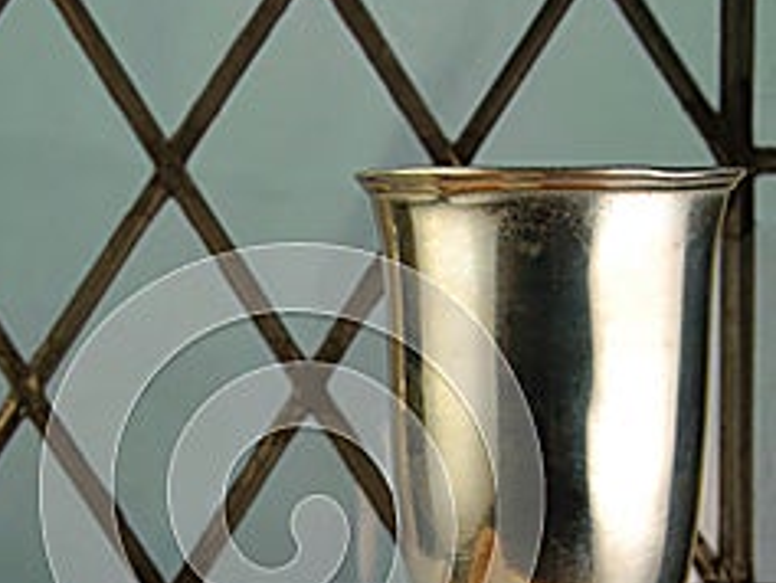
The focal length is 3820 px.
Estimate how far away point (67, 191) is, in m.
1.340
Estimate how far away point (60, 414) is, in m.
1.352
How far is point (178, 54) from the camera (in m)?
1.336
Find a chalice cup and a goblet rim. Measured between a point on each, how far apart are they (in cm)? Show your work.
Chalice cup: pixel (551, 502), depth: about 92.0 cm
Goblet rim: pixel (545, 178), depth: about 90.2 cm
Gap across the image: about 7.7 cm
Depth gap = 92.0 - 90.2 = 1.8 cm
Straight-line distance = sqrt(gap across the image^2 + depth gap^2) = sqrt(7.7^2 + 1.8^2) = 7.9 cm
